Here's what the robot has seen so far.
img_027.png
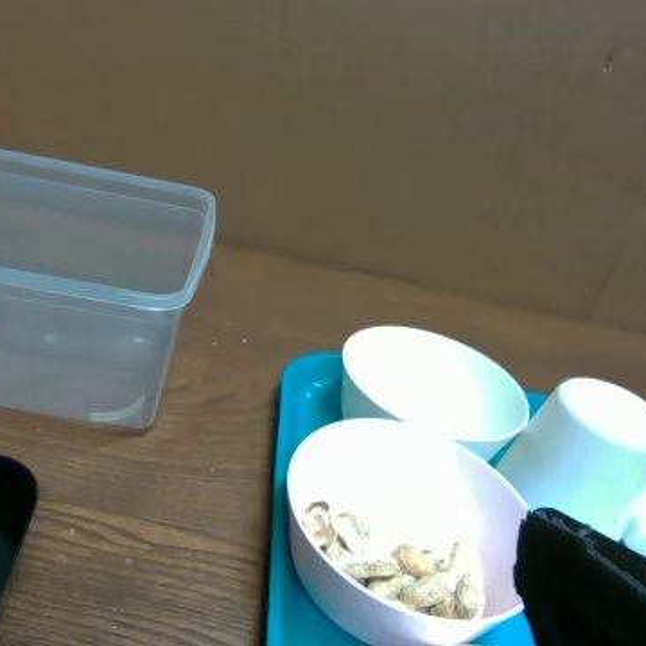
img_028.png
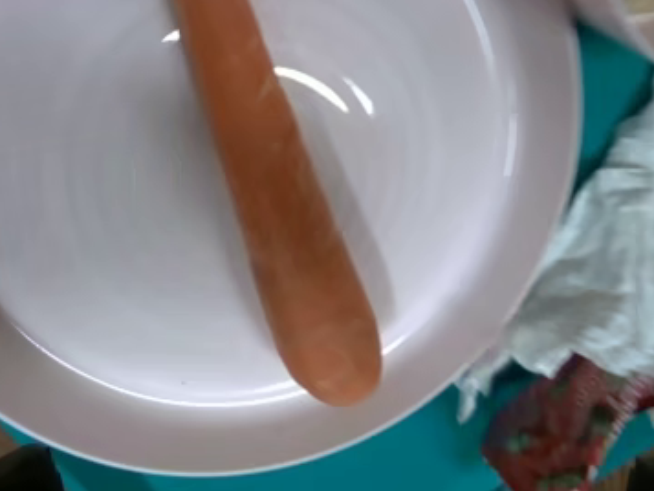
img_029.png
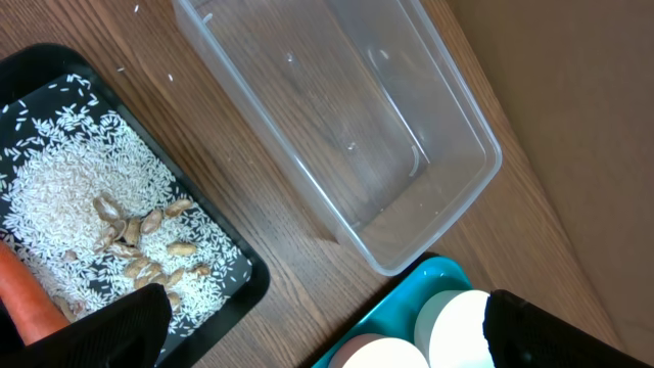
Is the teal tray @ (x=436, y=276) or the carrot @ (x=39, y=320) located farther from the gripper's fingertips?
the teal tray
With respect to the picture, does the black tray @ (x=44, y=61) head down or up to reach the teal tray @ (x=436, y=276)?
down
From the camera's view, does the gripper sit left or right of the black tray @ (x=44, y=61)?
right
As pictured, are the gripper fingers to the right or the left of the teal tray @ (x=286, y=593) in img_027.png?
left
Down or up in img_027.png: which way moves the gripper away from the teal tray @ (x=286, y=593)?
up
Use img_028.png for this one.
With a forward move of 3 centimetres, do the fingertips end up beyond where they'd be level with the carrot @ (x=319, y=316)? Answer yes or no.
no
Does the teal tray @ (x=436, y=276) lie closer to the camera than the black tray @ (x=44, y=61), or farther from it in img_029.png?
farther
